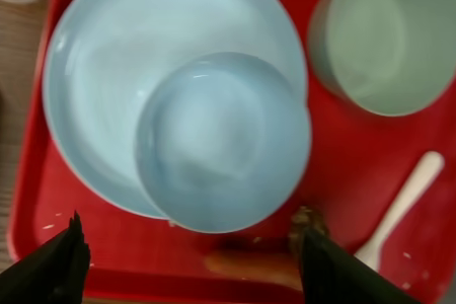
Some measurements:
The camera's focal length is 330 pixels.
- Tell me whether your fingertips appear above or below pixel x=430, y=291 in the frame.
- In the frame, the fingertips are above pixel x=430, y=291.
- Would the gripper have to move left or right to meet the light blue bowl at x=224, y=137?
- My answer: right.
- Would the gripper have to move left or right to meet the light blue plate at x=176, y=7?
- My answer: left.
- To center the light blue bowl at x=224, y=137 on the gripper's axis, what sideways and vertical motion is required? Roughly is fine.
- Go 2 centimetres right and 5 centimetres down.
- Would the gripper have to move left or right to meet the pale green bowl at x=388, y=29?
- My answer: right.
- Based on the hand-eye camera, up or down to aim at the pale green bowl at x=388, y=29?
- In the picture, up.
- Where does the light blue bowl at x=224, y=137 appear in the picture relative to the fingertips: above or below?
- In the picture, the light blue bowl at x=224, y=137 is above the fingertips.
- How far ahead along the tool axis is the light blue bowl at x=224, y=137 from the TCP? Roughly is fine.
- Roughly 16 centimetres ahead of the tips.
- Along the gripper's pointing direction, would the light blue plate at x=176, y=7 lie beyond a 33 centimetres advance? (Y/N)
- N
